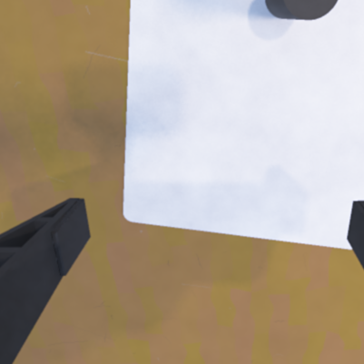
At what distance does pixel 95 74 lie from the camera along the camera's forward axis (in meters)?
0.251

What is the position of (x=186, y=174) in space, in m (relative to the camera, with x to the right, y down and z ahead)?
(0.004, -0.006, 0.276)

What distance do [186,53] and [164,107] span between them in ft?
0.135

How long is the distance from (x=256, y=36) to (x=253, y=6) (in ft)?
0.061

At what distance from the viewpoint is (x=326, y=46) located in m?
0.224

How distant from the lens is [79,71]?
25.2 cm

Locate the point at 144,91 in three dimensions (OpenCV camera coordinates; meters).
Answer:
(-0.026, -0.064, 0.252)

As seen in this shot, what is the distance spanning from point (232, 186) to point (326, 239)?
0.094m

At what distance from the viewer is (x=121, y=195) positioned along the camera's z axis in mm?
291

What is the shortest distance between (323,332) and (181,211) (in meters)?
0.190

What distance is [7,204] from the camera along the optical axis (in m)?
0.306

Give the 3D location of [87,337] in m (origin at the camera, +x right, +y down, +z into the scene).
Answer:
(-0.092, 0.154, 0.365)

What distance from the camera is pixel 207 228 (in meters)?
0.295

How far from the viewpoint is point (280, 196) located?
0.275m

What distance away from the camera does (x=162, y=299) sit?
0.334 m

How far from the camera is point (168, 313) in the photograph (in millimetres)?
341
